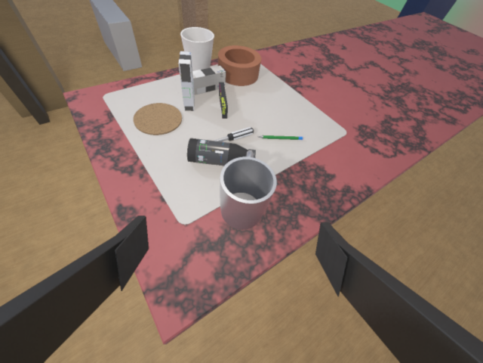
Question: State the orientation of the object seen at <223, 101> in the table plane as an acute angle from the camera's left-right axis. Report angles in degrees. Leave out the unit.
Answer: 82

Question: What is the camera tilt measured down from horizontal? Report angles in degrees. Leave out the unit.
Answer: 54

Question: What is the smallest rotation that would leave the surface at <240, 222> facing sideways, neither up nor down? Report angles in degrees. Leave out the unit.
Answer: 4

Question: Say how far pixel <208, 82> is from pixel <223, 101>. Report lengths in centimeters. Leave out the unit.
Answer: 9

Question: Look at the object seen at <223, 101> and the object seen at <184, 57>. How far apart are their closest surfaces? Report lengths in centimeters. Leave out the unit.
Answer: 6

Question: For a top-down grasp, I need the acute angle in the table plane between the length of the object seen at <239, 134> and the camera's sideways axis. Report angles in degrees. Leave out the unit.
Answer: 29

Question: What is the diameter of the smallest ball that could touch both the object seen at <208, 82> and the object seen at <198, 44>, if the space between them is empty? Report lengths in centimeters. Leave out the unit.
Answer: 3

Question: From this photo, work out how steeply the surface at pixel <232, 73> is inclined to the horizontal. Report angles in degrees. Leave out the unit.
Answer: 90

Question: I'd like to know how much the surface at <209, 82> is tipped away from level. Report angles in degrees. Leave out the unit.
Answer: 90

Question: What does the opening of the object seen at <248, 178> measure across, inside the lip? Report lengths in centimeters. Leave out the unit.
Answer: 7

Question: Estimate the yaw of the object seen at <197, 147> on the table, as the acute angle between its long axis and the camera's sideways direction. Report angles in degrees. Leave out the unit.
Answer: 4

